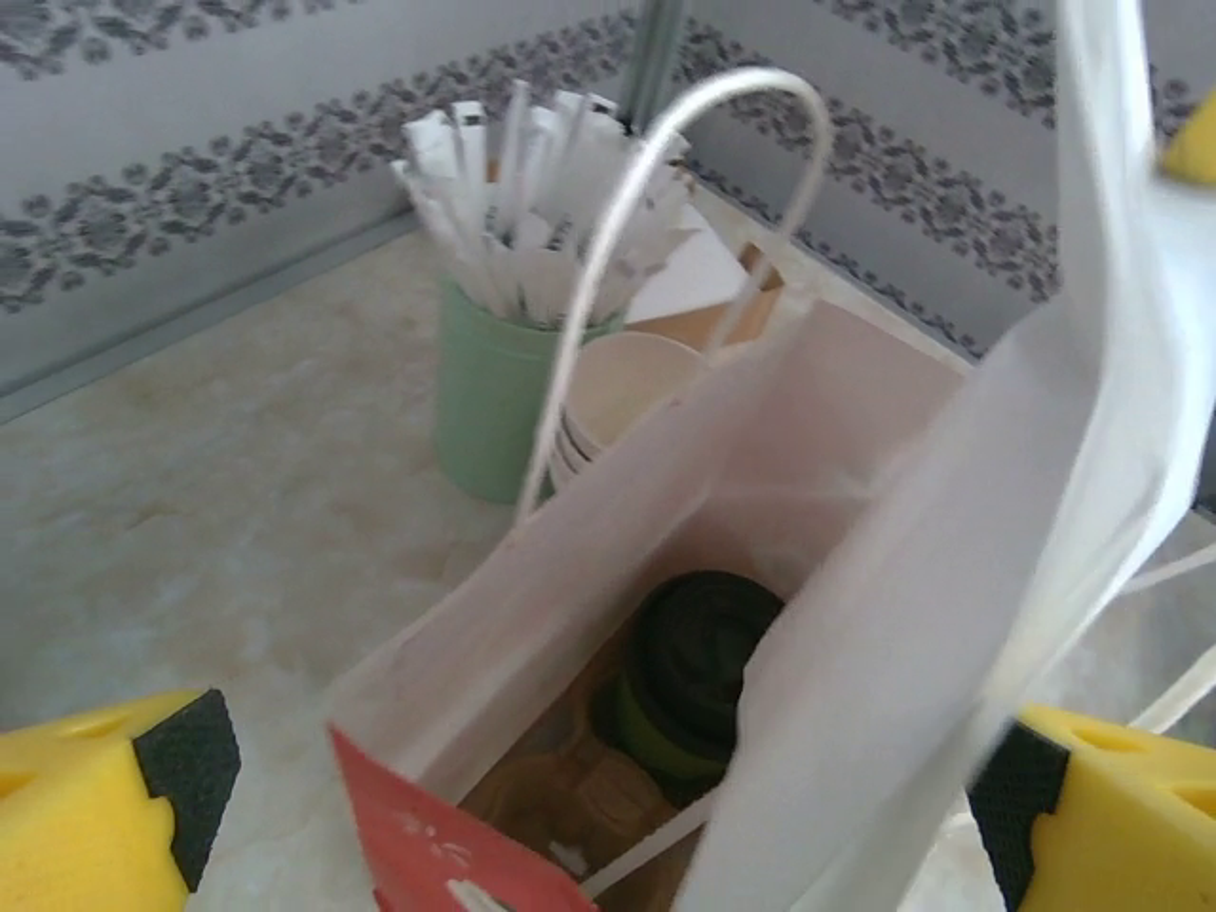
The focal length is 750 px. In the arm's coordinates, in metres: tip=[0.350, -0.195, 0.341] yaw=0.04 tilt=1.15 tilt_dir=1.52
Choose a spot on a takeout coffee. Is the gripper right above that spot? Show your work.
Takeout coffee: at (700, 656)
Spot straight below the gripper: (532, 849)
Gap right in the image ≈ 0.084 m
Gap up in the image ≈ 0.108 m
Image right, in the arm's axes = (cos(yaw), sin(yaw)) = (cos(0.04), sin(0.04)) = (0.999, 0.040)
Image up, in the arm's axes = (-sin(yaw), cos(yaw)) = (-0.040, 0.999)
Move = gap right × image right + gap up × image up = 0.084 × (0.999, 0.040) + 0.108 × (-0.040, 0.999) = (0.080, 0.111) m
New position = tip + move = (0.350, -0.195) + (0.080, 0.111) = (0.430, -0.084) m
Distance to move = √(0.080² + 0.111²) = 0.137 m
Lined up (within 0.02 m)? 0.137 ≥ 0.02, so no
